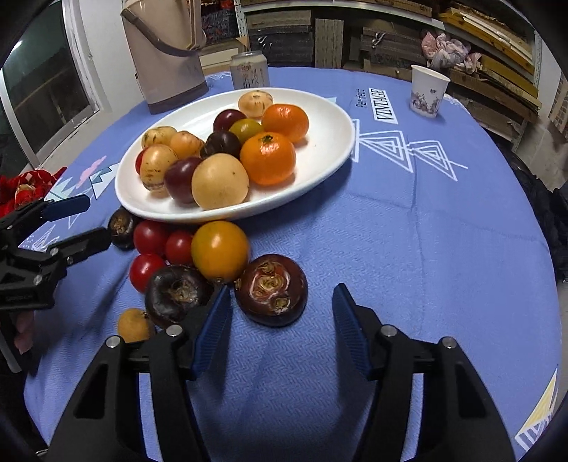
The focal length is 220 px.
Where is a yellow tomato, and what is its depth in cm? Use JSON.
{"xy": [220, 250], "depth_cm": 11.8}
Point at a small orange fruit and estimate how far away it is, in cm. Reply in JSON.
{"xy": [134, 325], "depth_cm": 10.3}
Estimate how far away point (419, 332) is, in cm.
10.5
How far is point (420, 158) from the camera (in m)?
0.201
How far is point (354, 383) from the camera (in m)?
0.095
